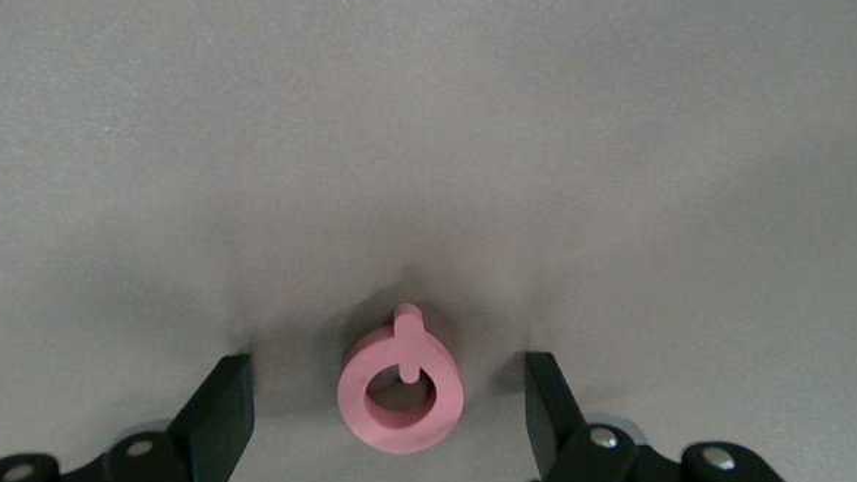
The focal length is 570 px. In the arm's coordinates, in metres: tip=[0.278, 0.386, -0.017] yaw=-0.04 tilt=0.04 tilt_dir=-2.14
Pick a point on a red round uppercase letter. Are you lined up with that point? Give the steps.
Red round uppercase letter: at (400, 391)
Where the gripper would land: (387, 372)
Error right in the image ≈ 0.004 m
Error up in the image ≈ -0.002 m
Image right, in the arm's axes = (cos(yaw), sin(yaw)) = (cos(-0.04), sin(-0.04)) = (0.999, -0.040)
Image up, in the arm's axes = (-sin(yaw), cos(yaw)) = (0.040, 0.999)
Move = error right * image right + error up * image up = 0.004 * (0.999, -0.040) + (-0.002) * (0.040, 0.999) = (0.004, -0.002) m
Target = tip + move = (0.278, 0.386) + (0.004, -0.002) = (0.282, 0.384) m
Distance to move = sqrt(0.004^2 + (-0.002)^2) = 0.004 m
Lined up (within 0.02 m)? 0.004 < 0.02, so yes
